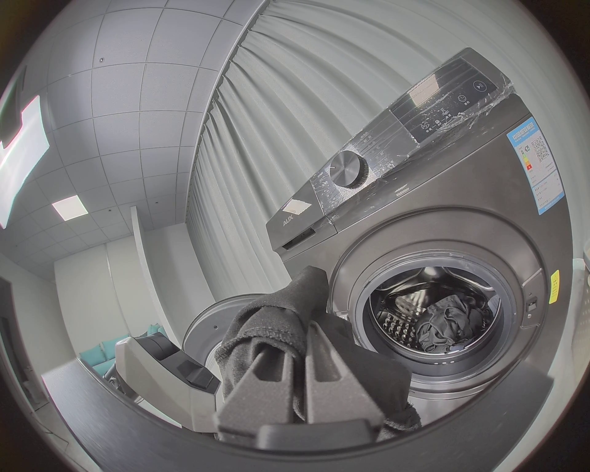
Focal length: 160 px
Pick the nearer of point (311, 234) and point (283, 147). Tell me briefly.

Point (311, 234), it seems.

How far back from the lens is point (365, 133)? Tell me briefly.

Estimated at 8.5in.

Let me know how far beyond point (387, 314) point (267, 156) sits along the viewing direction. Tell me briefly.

Just about 23.9in.

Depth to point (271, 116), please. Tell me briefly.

It's roughly 38.9in from the lens.

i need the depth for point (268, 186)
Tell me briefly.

46.6in from the camera.

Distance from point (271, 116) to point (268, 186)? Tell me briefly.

About 20.9in apart.

